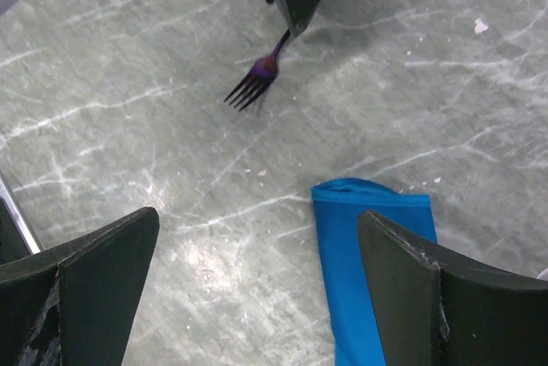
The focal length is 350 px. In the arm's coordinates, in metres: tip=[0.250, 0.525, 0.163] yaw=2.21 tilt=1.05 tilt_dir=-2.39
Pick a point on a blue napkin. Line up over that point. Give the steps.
Blue napkin: pixel (345, 196)
Going straight down, the gripper lands at: (296, 224)
Gap right in the picture ≈ 0.040 m
Gap up in the picture ≈ 0.020 m
Picture right, in the arm's axes = (cos(yaw), sin(yaw)) = (cos(2.21), sin(2.21)) = (-0.597, 0.803)
Picture up, in the arm's axes = (-sin(yaw), cos(yaw)) = (-0.803, -0.597)
Move = gap right * picture right + gap up * picture up = 0.040 * (-0.597, 0.803) + 0.020 * (-0.803, -0.597) = (-0.040, 0.020) m
Goal = tip + move = (0.250, 0.525) + (-0.040, 0.020) = (0.210, 0.545) m
Distance to move = sqrt((-0.040)^2 + 0.020^2) = 0.045 m
Lined up already (within 0.02 m)? 0.045 >= 0.02, so no
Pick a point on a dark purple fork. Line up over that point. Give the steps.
Dark purple fork: pixel (256, 83)
Going straight down, the gripper lands at: (296, 224)
Gap right in the picture ≈ -0.034 m
Gap up in the picture ≈ 0.125 m
Picture right, in the arm's axes = (cos(yaw), sin(yaw)) = (cos(2.21), sin(2.21)) = (-0.597, 0.803)
Picture up, in the arm's axes = (-sin(yaw), cos(yaw)) = (-0.803, -0.597)
Move = gap right * picture right + gap up * picture up = -0.034 * (-0.597, 0.803) + 0.125 * (-0.803, -0.597) = (-0.080, -0.102) m
Goal = tip + move = (0.250, 0.525) + (-0.080, -0.102) = (0.170, 0.423) m
Distance to move = sqrt((-0.080)^2 + (-0.102)^2) = 0.130 m
Lined up already (within 0.02 m)? 0.130 >= 0.02, so no
